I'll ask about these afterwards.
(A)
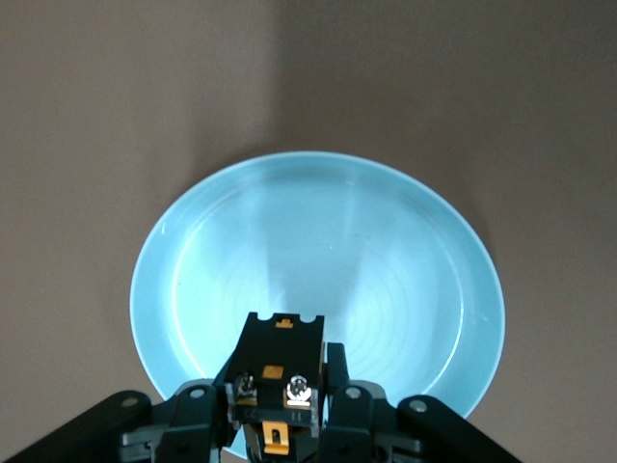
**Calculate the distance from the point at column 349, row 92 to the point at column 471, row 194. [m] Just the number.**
0.075

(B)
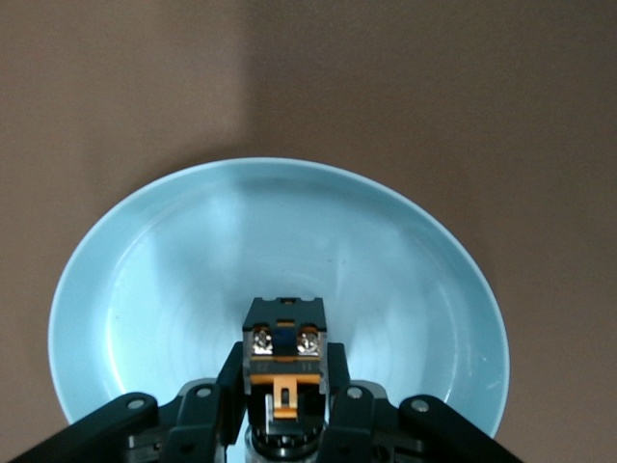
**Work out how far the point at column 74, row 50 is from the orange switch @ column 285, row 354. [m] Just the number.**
0.136

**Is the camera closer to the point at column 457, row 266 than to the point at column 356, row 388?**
Nope.

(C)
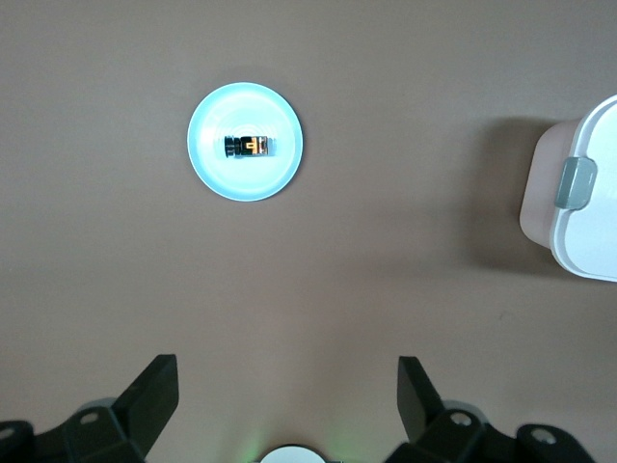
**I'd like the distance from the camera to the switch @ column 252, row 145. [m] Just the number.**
0.578

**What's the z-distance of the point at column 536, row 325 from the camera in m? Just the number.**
0.668

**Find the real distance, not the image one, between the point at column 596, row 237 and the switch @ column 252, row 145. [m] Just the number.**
0.491

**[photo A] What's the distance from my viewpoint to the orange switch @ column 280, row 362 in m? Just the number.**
0.117

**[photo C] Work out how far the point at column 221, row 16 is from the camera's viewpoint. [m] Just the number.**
0.576

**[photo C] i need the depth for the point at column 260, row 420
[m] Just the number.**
0.717

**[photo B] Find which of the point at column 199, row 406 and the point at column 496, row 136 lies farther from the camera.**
point at column 496, row 136

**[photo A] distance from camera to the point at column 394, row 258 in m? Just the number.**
0.182

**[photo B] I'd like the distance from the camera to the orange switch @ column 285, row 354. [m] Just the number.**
0.133

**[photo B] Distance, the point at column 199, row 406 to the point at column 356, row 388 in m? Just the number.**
0.048

